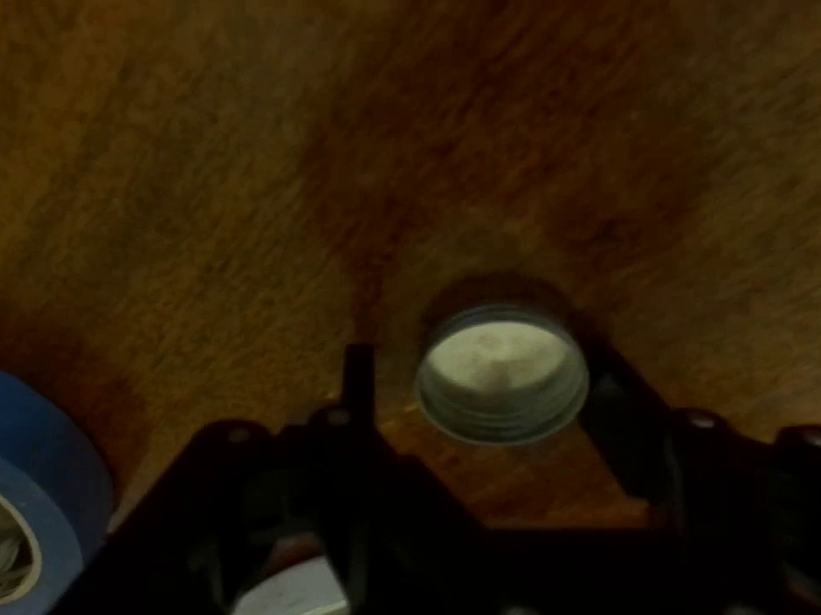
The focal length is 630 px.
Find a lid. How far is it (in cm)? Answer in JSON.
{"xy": [503, 382], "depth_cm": 17.0}
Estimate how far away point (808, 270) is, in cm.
14.5
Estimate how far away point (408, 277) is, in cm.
15.8
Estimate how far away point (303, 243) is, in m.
0.155
